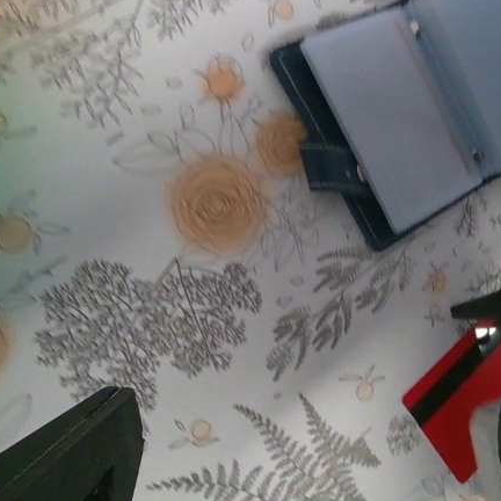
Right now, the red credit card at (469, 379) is 0.171 meters from the gripper tips.
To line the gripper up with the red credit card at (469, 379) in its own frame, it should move 0.073 meters right and 0.096 meters down.
